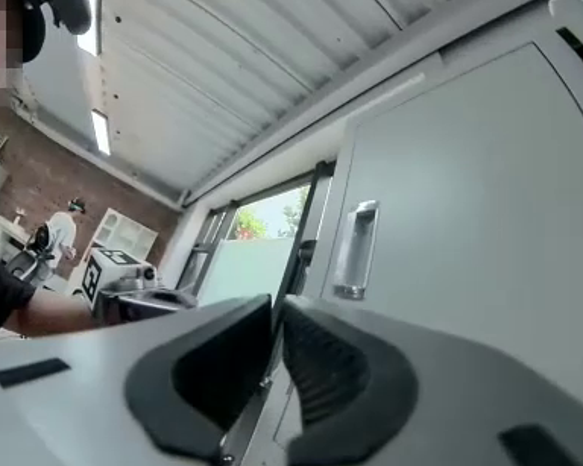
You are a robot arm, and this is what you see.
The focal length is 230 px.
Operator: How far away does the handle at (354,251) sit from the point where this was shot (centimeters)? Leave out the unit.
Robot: 24.3
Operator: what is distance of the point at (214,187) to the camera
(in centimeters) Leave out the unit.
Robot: 309.2
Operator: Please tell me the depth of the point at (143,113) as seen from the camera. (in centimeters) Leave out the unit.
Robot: 214.3
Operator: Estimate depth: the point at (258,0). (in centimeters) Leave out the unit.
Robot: 89.2
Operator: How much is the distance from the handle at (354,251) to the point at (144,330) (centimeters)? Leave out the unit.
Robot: 20.8
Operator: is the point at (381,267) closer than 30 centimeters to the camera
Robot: Yes
